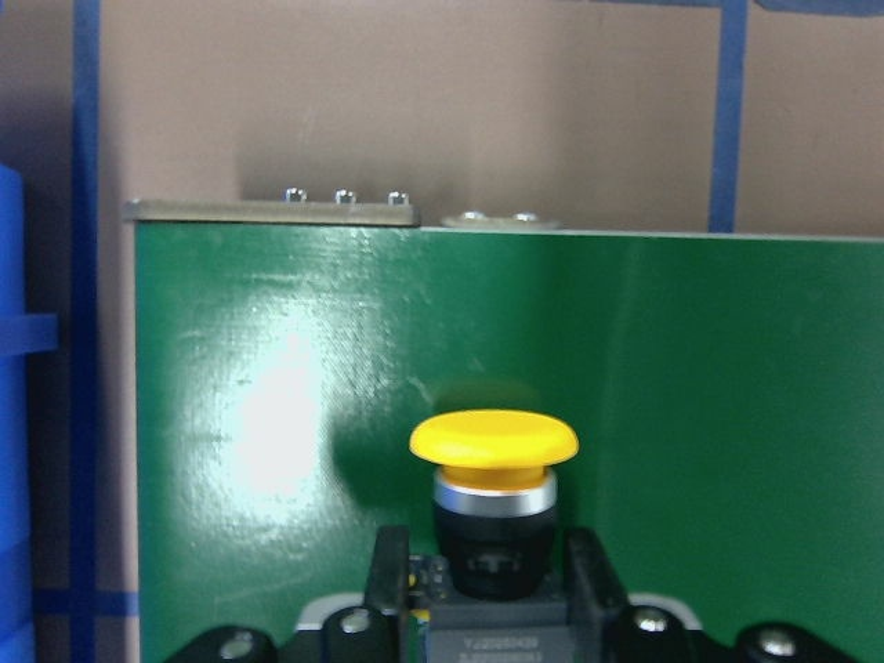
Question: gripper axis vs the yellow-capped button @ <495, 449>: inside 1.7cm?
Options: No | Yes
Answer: No

